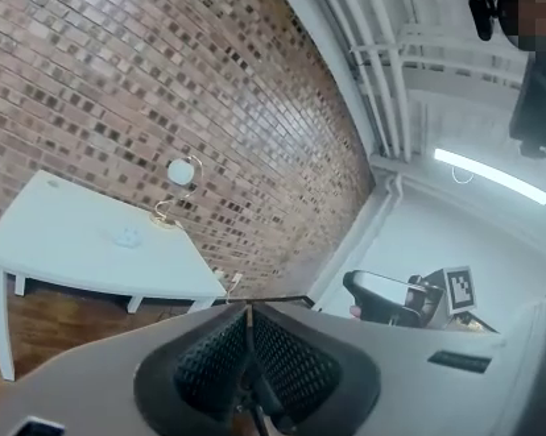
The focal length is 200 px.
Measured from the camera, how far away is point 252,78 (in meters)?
1.05

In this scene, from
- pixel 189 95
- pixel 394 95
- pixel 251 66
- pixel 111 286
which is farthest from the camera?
pixel 394 95

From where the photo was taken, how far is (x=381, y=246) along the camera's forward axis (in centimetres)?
296.9

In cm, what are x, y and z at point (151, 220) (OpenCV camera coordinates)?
(-63.3, 2.2, 92.2)

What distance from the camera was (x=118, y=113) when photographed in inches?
26.93

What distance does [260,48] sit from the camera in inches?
38.56

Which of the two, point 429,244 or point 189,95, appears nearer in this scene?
point 189,95

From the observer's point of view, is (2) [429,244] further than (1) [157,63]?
Yes

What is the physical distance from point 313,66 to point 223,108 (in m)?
0.88

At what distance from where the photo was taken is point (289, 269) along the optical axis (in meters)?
2.54

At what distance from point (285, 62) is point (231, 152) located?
0.75 m

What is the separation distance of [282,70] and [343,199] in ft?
6.36

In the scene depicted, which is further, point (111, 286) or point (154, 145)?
point (154, 145)

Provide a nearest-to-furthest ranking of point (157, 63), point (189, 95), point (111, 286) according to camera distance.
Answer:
point (111, 286) < point (157, 63) < point (189, 95)

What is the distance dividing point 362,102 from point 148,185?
7.577ft

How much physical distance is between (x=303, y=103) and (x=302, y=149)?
0.39 m

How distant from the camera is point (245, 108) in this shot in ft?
3.71

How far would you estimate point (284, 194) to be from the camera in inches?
69.69

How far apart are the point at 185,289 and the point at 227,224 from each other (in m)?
0.86

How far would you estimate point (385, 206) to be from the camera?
308.8cm

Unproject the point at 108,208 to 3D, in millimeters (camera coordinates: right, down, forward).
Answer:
(-738, -30, 723)

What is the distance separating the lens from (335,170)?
87.06 inches

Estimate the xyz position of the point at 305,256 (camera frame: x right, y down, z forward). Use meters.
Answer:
(0.439, 0.518, 2.685)
